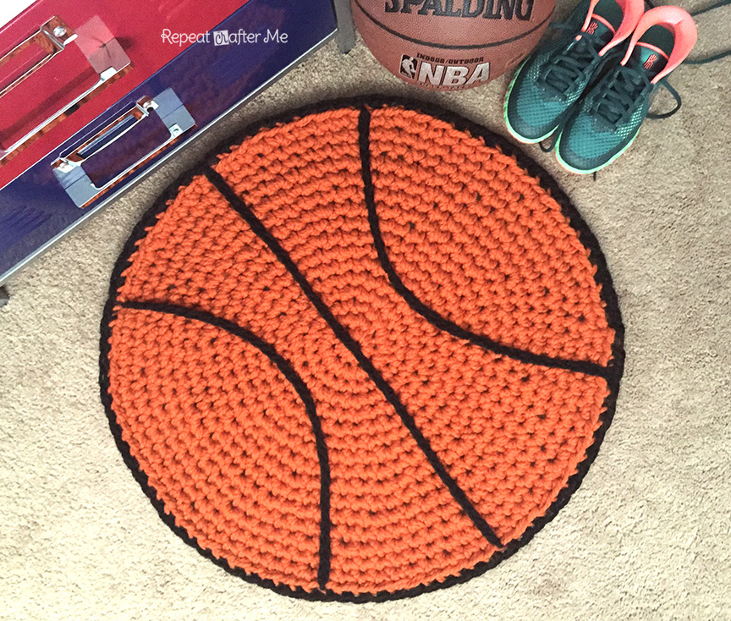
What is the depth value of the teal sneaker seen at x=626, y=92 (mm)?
1117
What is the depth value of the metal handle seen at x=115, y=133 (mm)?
999
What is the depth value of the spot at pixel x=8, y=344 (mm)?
1181
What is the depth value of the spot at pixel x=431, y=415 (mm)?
1157
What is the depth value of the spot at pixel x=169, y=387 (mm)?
1161
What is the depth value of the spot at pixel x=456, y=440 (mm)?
1156
